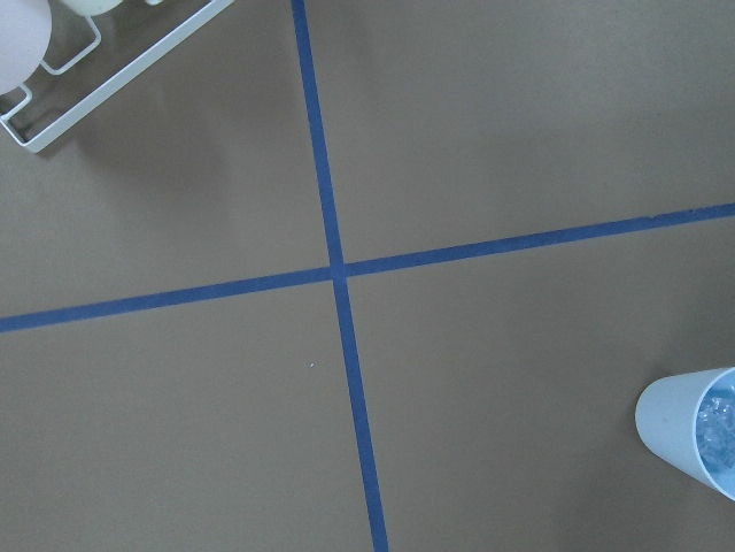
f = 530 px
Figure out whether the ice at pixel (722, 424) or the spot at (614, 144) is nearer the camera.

The ice at pixel (722, 424).

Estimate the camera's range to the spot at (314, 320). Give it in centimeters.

38.0 centimeters.

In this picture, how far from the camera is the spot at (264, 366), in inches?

14.8 inches.

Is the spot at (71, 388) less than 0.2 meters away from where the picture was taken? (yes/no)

No.

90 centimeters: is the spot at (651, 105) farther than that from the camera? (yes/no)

No.

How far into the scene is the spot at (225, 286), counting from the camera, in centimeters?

38.1 centimeters.

